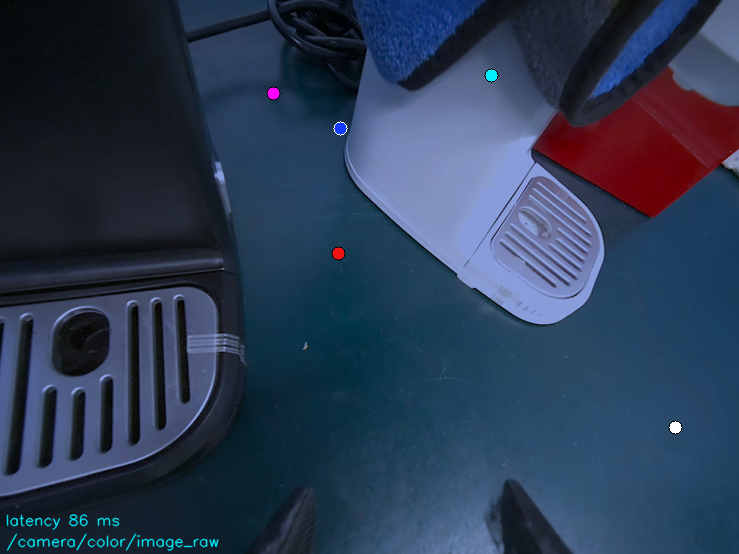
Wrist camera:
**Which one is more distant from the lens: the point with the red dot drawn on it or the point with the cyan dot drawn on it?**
The point with the red dot drawn on it, I'd say.

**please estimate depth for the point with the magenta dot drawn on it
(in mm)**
253 mm, roughly.

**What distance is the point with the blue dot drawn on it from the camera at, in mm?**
I'd say 253 mm.

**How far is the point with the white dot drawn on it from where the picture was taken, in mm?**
Around 211 mm.

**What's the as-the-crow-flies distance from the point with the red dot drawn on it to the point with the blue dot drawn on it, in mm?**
95 mm or so.

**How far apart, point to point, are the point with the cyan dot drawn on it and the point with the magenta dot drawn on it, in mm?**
Just about 168 mm.

